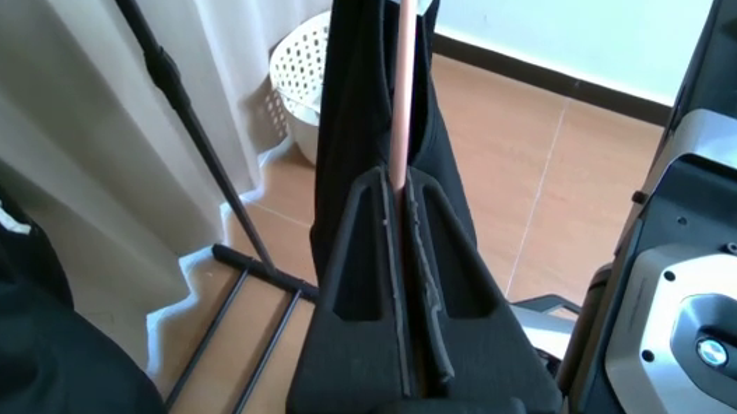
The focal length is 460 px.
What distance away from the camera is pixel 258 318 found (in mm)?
1234

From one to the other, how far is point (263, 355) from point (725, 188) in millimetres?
1059

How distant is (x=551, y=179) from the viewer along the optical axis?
57.19 inches

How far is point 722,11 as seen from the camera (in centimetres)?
44.4

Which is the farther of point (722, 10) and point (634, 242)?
point (722, 10)

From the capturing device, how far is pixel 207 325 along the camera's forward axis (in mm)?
1230

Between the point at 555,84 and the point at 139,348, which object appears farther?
the point at 555,84

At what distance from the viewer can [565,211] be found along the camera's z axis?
1400 millimetres

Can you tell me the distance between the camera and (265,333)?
1214mm

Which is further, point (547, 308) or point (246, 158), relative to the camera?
point (246, 158)

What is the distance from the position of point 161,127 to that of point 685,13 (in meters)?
1.343

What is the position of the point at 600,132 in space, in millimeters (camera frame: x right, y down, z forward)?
(769, -249, 1526)

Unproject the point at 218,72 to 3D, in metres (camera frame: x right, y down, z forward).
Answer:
(-0.330, -0.298, 0.999)

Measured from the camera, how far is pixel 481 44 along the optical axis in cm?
157.6

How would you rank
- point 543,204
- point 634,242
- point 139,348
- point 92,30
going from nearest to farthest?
point 634,242 → point 92,30 → point 139,348 → point 543,204

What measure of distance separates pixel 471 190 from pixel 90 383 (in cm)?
115.6

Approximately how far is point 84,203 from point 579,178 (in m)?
1.342

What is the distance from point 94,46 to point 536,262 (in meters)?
1.174

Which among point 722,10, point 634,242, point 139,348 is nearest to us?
point 634,242

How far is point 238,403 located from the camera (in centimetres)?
112.6

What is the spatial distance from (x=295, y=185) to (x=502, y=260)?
0.664m

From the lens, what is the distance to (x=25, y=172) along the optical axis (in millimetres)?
697

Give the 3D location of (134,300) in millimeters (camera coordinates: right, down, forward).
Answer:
(-574, 228, 1114)
